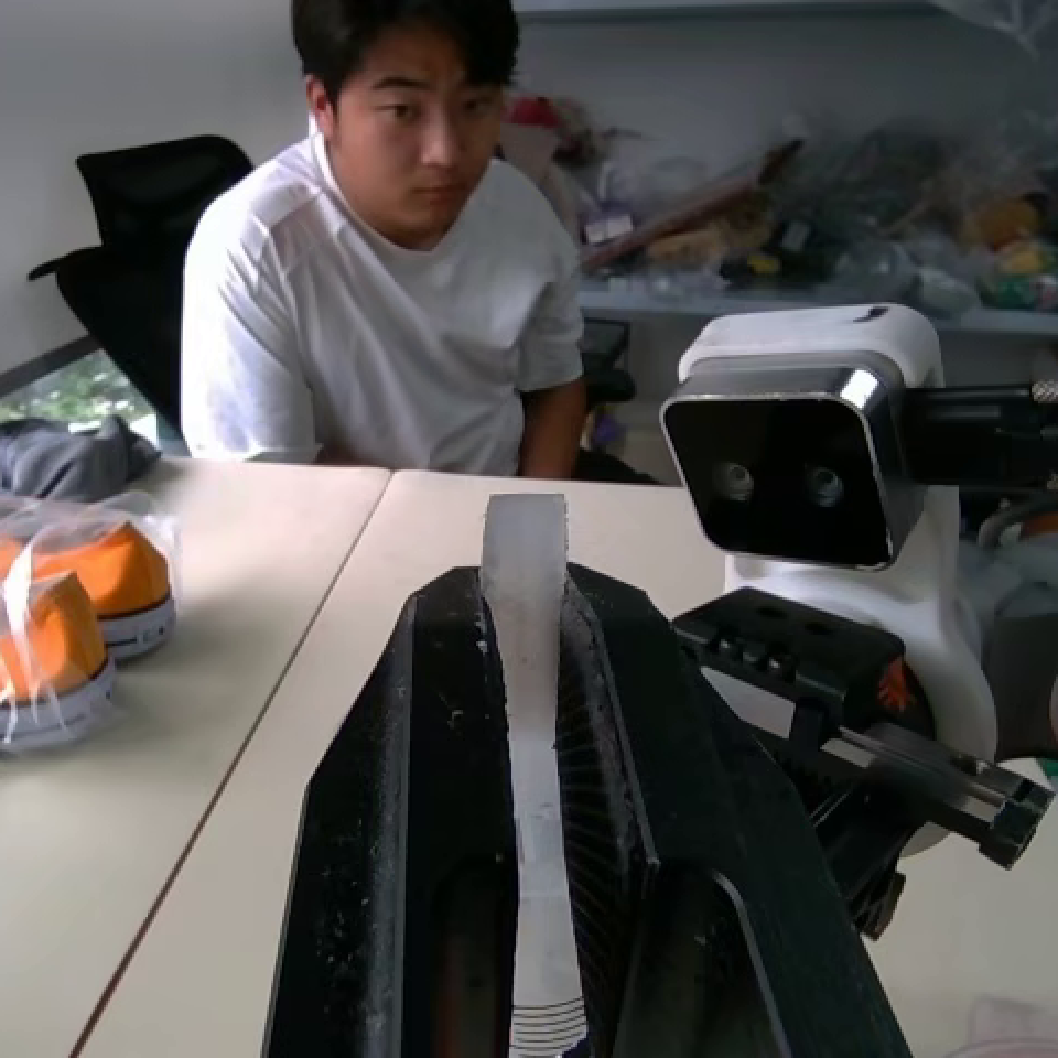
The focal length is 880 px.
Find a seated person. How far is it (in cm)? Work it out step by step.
Position in the image: (389, 289)
Opposite edges: (192, 239), (571, 239)
Size in pixels = 571 - 192 = 379 px
Real size ~ 41.1 cm
Distance from the camera = focal length * real size / size in pixels = 880 * 41.1 / 379 = 95.4 cm
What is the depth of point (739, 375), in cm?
16.3
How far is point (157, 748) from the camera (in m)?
0.429
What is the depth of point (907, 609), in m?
0.173
